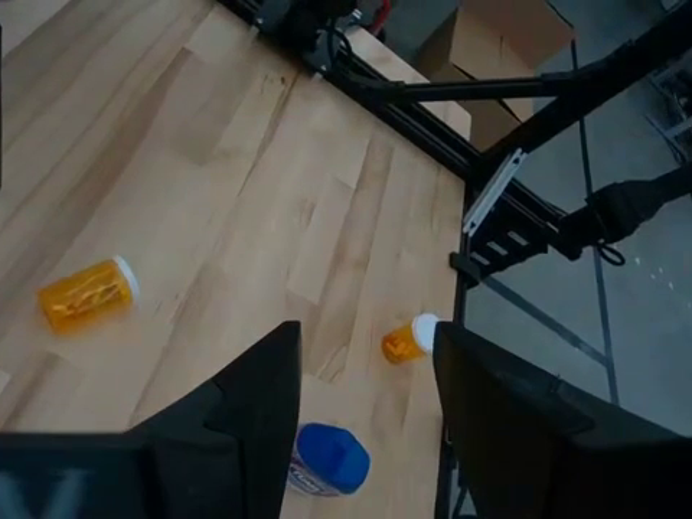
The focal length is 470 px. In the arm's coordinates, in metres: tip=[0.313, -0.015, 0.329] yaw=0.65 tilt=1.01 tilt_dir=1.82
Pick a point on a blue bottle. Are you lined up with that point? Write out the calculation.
Blue bottle: at (330, 460)
Spot straight below the gripper: (108, 482)
Error right in the image ≈ 0.150 m
Error up in the image ≈ 0.018 m
Image right, in the arm's axes = (cos(yaw), sin(yaw)) = (cos(0.65), sin(0.65)) = (0.796, 0.605)
Image up, in the arm's axes = (-sin(yaw), cos(yaw)) = (-0.605, 0.796)
Move = error right × image right + error up × image up = 0.150 × (0.796, 0.605) + 0.018 × (-0.605, 0.796) = (0.109, 0.105) m
New position = tip + move = (0.313, -0.015) + (0.109, 0.105) = (0.422, 0.090) m
Distance to move = √(0.109² + 0.105²) = 0.151 m
Lined up (within 0.02 m)? 0.151 ≥ 0.02, so no
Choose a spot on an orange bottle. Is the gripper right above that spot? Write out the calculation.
Orange bottle: at (100, 290)
Spot straight below the gripper: (108, 482)
Error right in the image ≈ -0.045 m
Error up in the image ≈ 0.136 m
Image right, in the arm's axes = (cos(yaw), sin(yaw)) = (cos(0.65), sin(0.65)) = (0.796, 0.605)
Image up, in the arm's axes = (-sin(yaw), cos(yaw)) = (-0.605, 0.796)
Move = error right × image right + error up × image up = -0.045 × (0.796, 0.605) + 0.136 × (-0.605, 0.796) = (-0.118, 0.081) m
New position = tip + move = (0.313, -0.015) + (-0.118, 0.081) = (0.195, 0.066) m
Distance to move = √((-0.118)² + 0.081²) = 0.143 m
Lined up (within 0.02 m)? 0.143 ≥ 0.02, so no
